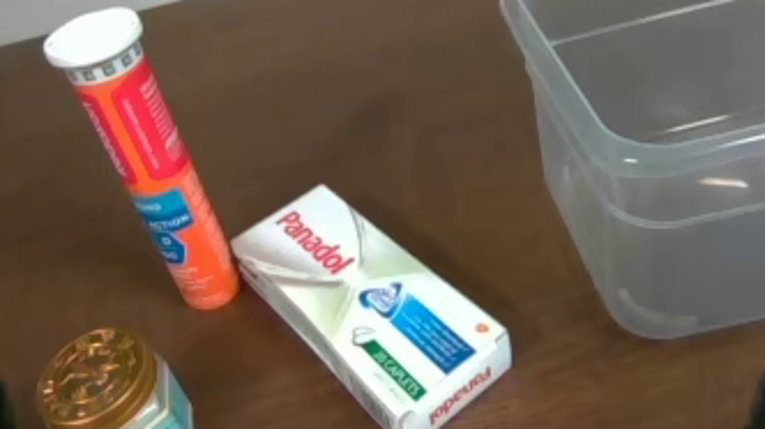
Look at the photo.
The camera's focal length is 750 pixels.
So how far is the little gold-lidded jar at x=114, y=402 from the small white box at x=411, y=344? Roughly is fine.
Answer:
A straight line from the little gold-lidded jar at x=114, y=402 to the small white box at x=411, y=344 would be 4 in long.
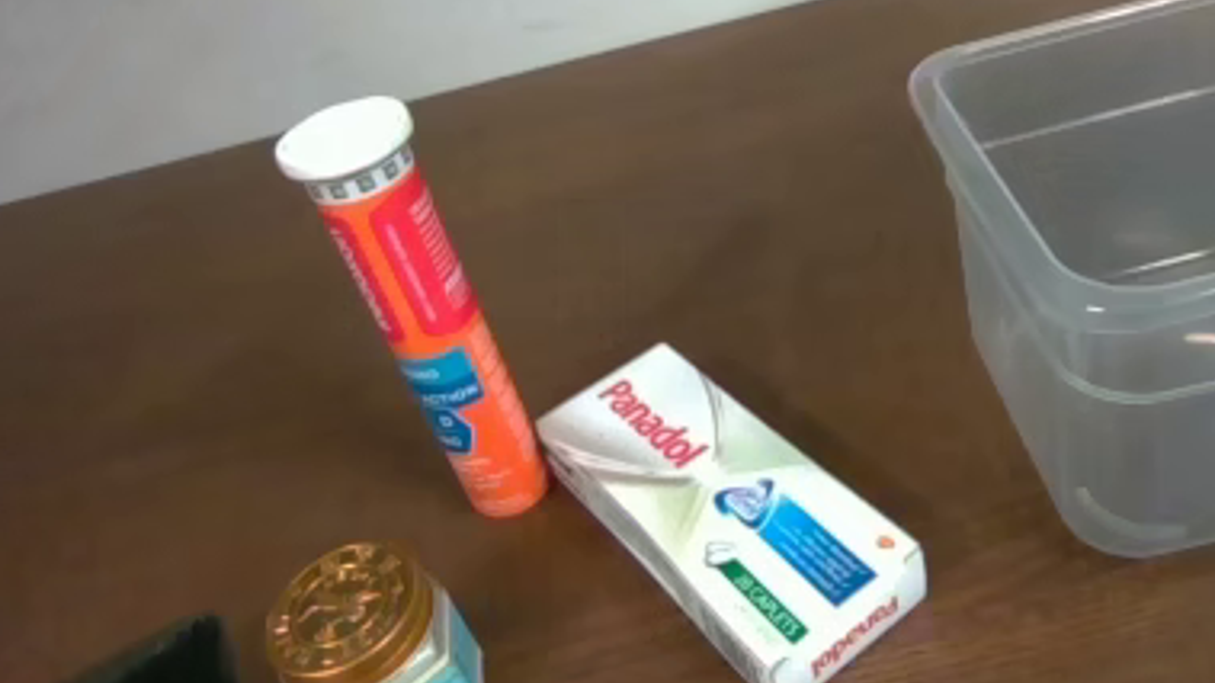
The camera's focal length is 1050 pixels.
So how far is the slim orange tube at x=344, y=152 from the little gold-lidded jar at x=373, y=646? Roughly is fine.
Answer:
A straight line from the slim orange tube at x=344, y=152 to the little gold-lidded jar at x=373, y=646 would be 5 in long.
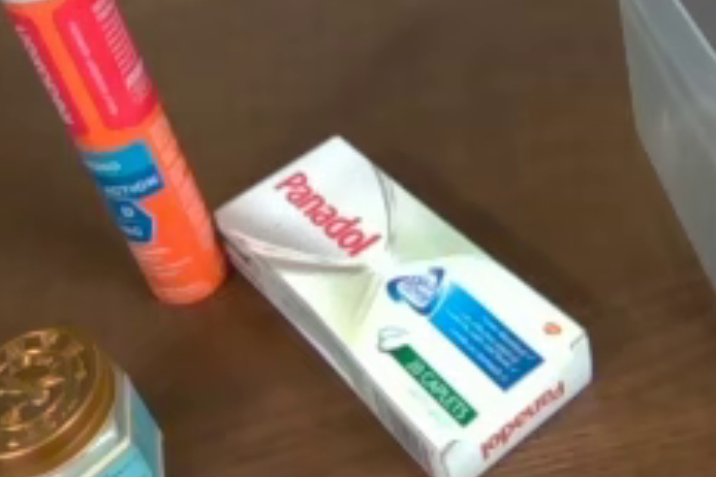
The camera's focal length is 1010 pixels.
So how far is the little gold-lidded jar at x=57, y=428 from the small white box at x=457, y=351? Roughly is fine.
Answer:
A straight line from the little gold-lidded jar at x=57, y=428 to the small white box at x=457, y=351 would be 4 in long.
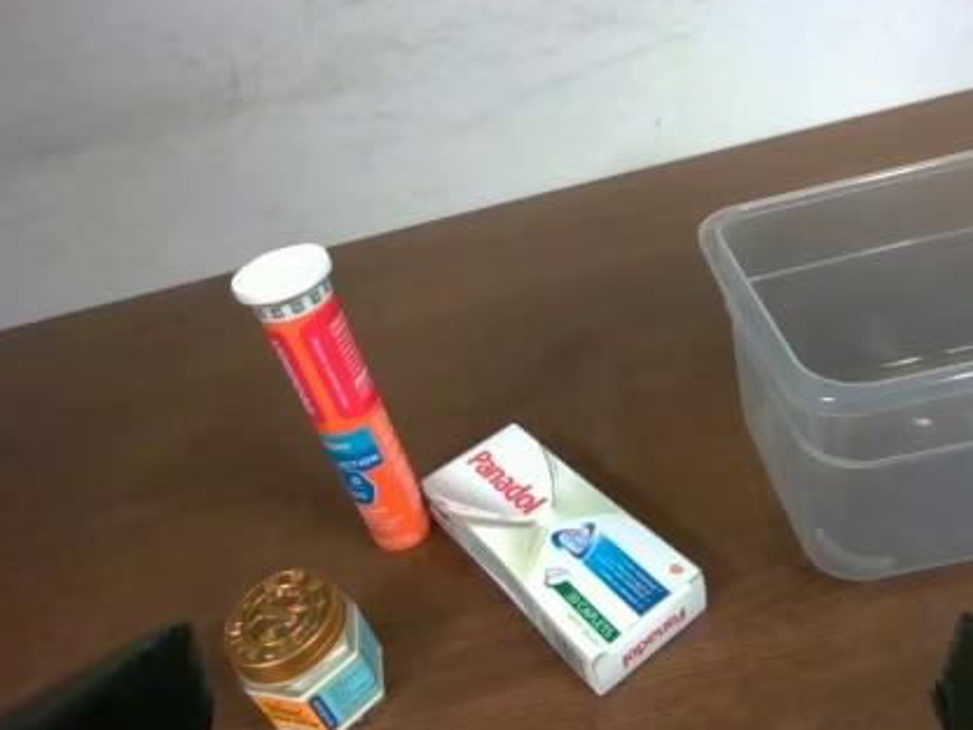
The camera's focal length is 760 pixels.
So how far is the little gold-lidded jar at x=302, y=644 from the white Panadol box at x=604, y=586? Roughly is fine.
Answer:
A straight line from the little gold-lidded jar at x=302, y=644 to the white Panadol box at x=604, y=586 would be 4 in long.
